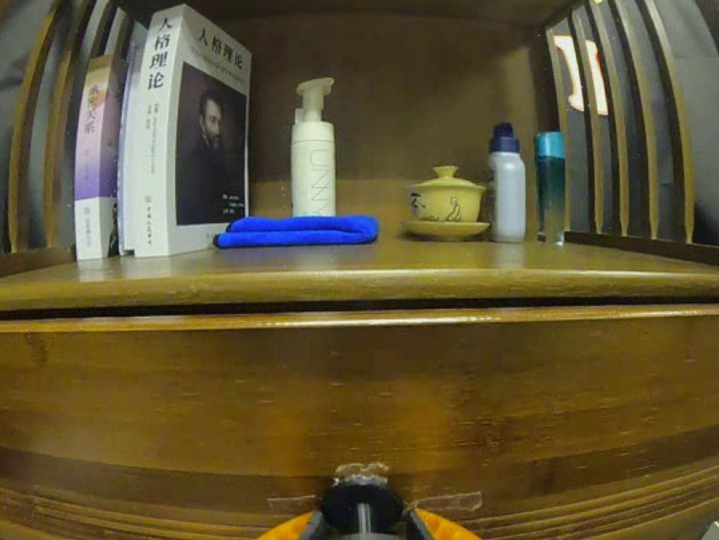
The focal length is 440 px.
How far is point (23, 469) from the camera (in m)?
0.16
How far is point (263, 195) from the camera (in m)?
0.50
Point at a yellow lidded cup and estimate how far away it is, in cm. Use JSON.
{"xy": [447, 198], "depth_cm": 38.4}
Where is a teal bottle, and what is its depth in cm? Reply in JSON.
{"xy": [549, 185], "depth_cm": 41.9}
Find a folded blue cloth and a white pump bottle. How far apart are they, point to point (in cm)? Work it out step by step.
Folded blue cloth: pixel (297, 230), depth ≈ 37.0 cm
White pump bottle: pixel (313, 151), depth ≈ 38.7 cm
Gap in the image plane ≈ 9.9 cm
Depth gap = 38.7 − 37.0 = 1.7 cm
Total distance = √(gap in the image plane² + depth gap²) = √(9.9² + 1.7²) = 10.0 cm
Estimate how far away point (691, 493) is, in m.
0.17
